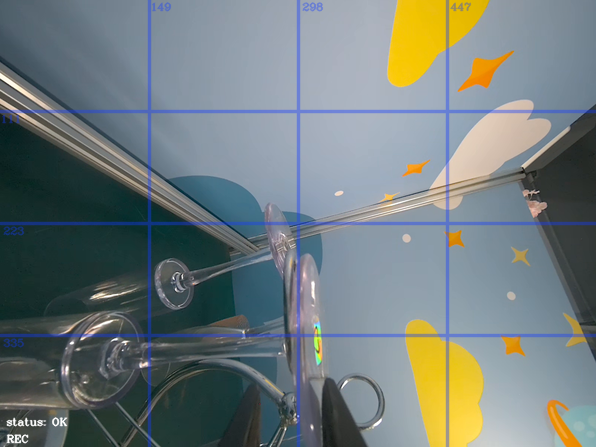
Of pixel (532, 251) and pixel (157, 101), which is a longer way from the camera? Pixel (532, 251)
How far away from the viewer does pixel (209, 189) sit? 56.7 centimetres
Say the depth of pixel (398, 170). 65.5 centimetres
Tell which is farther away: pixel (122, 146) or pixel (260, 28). Pixel (122, 146)
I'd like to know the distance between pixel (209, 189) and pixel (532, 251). 89.8 centimetres
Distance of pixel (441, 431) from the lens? 64.2 centimetres
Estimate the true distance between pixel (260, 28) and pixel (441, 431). 91.3 centimetres
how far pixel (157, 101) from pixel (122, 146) 11.3 centimetres
